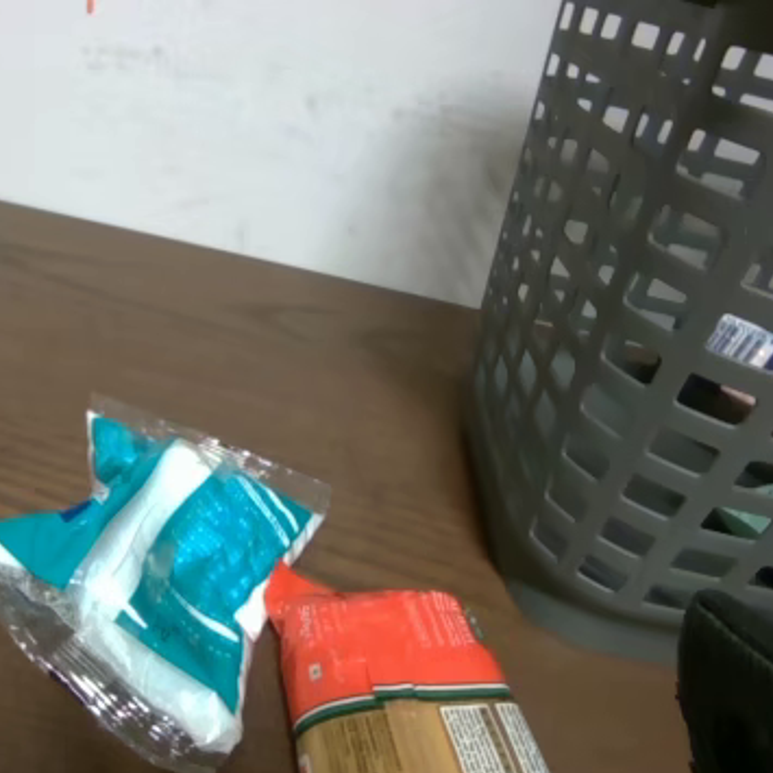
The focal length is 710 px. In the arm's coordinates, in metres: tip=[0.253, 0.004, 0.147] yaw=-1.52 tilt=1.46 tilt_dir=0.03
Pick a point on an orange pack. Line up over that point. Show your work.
Orange pack: at (399, 676)
Where the gripper would land: below the image
Gap right in the image: about 0.067 m
Gap up in the image: about 0.090 m
Image right, in the arm's axes = (cos(yaw), sin(yaw)) = (cos(-1.52), sin(-1.52)) = (0.051, -0.999)
Image up, in the arm's axes = (-sin(yaw), cos(yaw)) = (0.999, 0.051)
Move = gap right * image right + gap up * image up = 0.067 * (0.051, -0.999) + 0.090 * (0.999, 0.051) = (0.093, -0.062) m
Target = tip + move = (0.253, 0.004) + (0.093, -0.062) = (0.346, -0.058) m
Distance to move = sqrt(0.093^2 + (-0.062)^2) = 0.112 m
Lined up before the move (within 0.02 m)? 0.112 >= 0.02, so no
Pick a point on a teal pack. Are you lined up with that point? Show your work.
Teal pack: at (170, 554)
Where the gripper would land: below the image
Gap right in the image: about -0.018 m
Gap up in the image: about 0.120 m
Image right, in the arm's axes = (cos(yaw), sin(yaw)) = (cos(-1.52), sin(-1.52)) = (0.051, -0.999)
Image up, in the arm's axes = (-sin(yaw), cos(yaw)) = (0.999, 0.051)
Move = gap right * image right + gap up * image up = -0.018 * (0.051, -0.999) + 0.120 * (0.999, 0.051) = (0.119, 0.024) m
Target = tip + move = (0.253, 0.004) + (0.119, 0.024) = (0.372, 0.028) m
Distance to move = sqrt(0.119^2 + 0.024^2) = 0.121 m
Lined up (within 0.02 m)? 0.121 >= 0.02, so no
